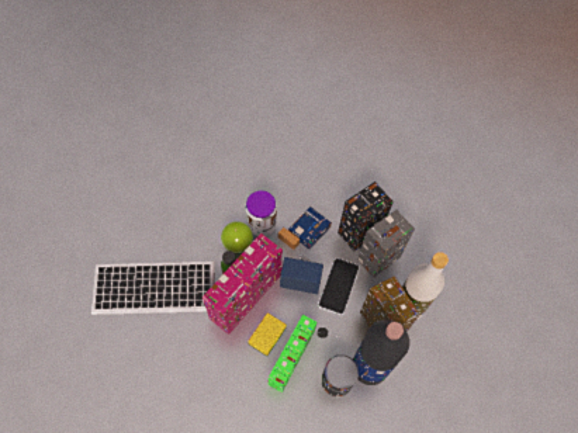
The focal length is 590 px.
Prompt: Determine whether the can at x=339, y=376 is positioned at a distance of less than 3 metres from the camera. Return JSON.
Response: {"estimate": true}

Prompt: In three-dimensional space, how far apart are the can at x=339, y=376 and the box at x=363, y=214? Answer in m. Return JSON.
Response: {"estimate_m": 0.37}

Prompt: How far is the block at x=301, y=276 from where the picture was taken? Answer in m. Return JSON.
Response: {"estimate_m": 1.40}

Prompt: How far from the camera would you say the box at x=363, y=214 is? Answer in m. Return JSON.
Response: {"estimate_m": 1.38}

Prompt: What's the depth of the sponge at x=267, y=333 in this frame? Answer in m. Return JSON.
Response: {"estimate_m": 1.39}

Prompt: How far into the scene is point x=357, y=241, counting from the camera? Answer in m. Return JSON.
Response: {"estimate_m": 1.46}

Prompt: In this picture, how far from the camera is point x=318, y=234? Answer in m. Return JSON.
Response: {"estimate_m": 1.51}

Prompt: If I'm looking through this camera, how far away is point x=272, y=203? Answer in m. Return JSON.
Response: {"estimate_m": 1.45}

